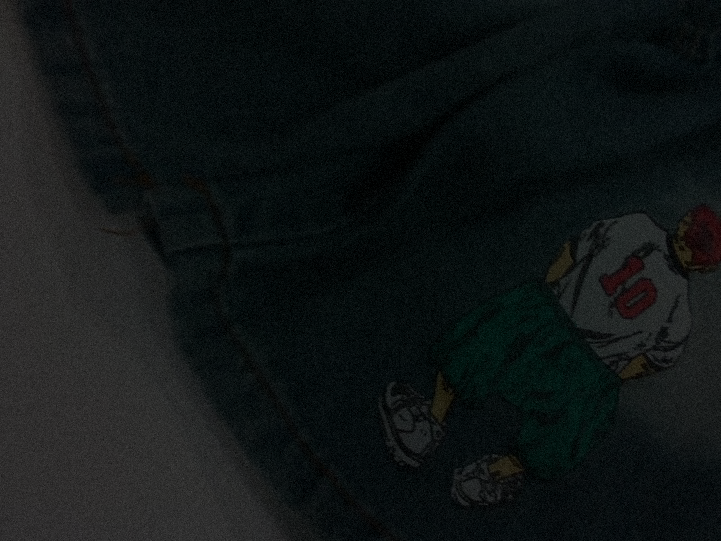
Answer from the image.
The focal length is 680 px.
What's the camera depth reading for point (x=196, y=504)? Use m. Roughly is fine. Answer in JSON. {"answer_m": 0.19}
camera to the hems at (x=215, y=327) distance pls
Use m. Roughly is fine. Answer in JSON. {"answer_m": 0.20}
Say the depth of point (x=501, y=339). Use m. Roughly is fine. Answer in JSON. {"answer_m": 0.23}
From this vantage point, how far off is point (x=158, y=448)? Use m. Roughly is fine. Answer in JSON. {"answer_m": 0.19}
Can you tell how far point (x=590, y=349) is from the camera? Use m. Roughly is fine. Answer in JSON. {"answer_m": 0.25}
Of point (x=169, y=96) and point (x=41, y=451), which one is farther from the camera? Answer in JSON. {"answer": "point (x=169, y=96)"}
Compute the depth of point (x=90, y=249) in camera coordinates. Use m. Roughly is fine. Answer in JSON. {"answer_m": 0.20}
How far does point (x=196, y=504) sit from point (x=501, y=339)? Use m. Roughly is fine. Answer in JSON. {"answer_m": 0.11}
